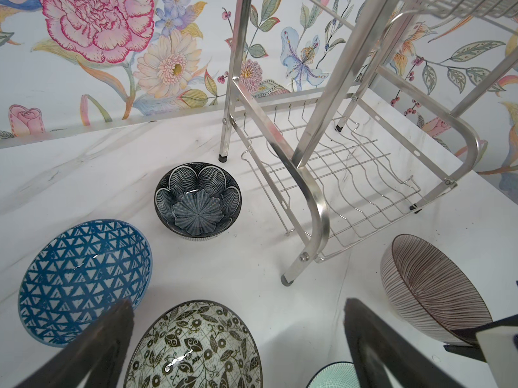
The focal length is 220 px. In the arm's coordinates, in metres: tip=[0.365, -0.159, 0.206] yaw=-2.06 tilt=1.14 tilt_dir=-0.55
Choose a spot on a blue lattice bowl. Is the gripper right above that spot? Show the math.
Blue lattice bowl: at (83, 279)
Spot straight below the gripper: (213, 350)
Offset right in the image: about -0.158 m
Offset up in the image: about 0.064 m
Image right, in the arm's axes = (cos(yaw), sin(yaw)) = (cos(-2.06), sin(-2.06)) = (-0.470, -0.883)
Image up, in the arm's axes = (-sin(yaw), cos(yaw)) = (0.883, -0.470)
Move = offset right * image right + offset up * image up = -0.158 * (-0.470, -0.883) + 0.064 * (0.883, -0.470) = (0.131, 0.109) m
Goal = tip + move = (0.365, -0.159) + (0.131, 0.109) = (0.496, -0.050) m
Distance to move = sqrt(0.131^2 + 0.109^2) = 0.170 m
Lined up (within 0.02 m)? 0.170 >= 0.02, so no
